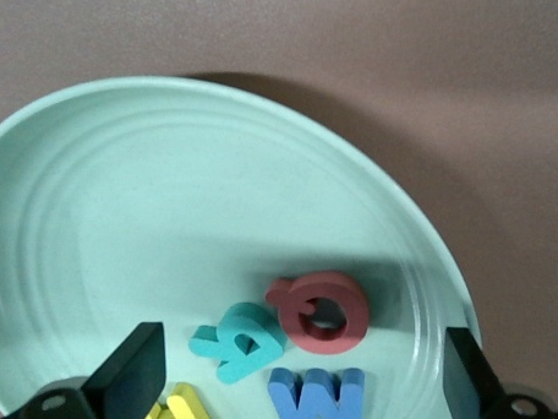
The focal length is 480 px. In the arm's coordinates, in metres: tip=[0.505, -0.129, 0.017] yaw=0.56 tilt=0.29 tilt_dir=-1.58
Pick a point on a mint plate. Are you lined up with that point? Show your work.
Mint plate: at (87, 227)
Where the gripper would land: (311, 331)
Offset right in the picture: about -0.090 m
Offset up in the picture: about 0.034 m
Picture right, in the arm's axes = (cos(yaw), sin(yaw)) = (cos(0.56), sin(0.56)) = (0.847, 0.531)
Picture up, in the arm's axes = (-sin(yaw), cos(yaw)) = (-0.531, 0.847)
Move = offset right * picture right + offset up * picture up = -0.090 * (0.847, 0.531) + 0.034 * (-0.531, 0.847) = (-0.094, -0.019) m
Goal = tip + move = (0.505, -0.129) + (-0.094, -0.019) = (0.411, -0.148) m
Distance to move = sqrt((-0.094)^2 + (-0.019)^2) = 0.096 m
Lined up (within 0.02 m)? 0.096 >= 0.02, so no
